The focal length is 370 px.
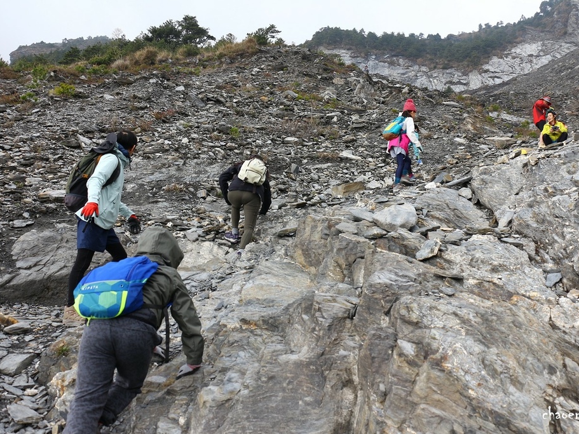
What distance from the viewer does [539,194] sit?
4.95m

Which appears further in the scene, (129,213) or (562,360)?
(129,213)

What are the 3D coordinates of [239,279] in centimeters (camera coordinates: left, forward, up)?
(71, 538, -89)

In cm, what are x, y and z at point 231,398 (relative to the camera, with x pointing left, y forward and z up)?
(45, 289, -139)

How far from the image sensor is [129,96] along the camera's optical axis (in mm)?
13374

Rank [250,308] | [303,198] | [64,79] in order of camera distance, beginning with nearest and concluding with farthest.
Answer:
1. [250,308]
2. [303,198]
3. [64,79]

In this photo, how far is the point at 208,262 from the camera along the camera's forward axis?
6.21 metres

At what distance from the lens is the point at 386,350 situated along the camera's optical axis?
2736 millimetres

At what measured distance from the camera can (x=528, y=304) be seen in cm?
327

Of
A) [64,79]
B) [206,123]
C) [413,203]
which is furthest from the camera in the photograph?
[64,79]

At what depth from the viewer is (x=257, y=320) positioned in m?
3.76

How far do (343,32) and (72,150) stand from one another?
5601 cm

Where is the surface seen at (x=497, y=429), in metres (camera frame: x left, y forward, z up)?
(-1.24, 2.20, -1.27)

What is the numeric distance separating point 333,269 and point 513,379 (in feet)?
7.98

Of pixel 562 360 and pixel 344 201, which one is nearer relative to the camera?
pixel 562 360

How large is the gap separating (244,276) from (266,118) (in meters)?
8.98

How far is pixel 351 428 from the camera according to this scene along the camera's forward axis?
2595 mm

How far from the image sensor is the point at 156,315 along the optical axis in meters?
2.88

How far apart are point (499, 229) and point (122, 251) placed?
4799 mm

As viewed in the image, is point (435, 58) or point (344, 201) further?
point (435, 58)

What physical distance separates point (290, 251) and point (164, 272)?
10.1 ft

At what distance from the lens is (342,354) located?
117 inches

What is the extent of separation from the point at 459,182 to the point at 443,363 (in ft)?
15.8
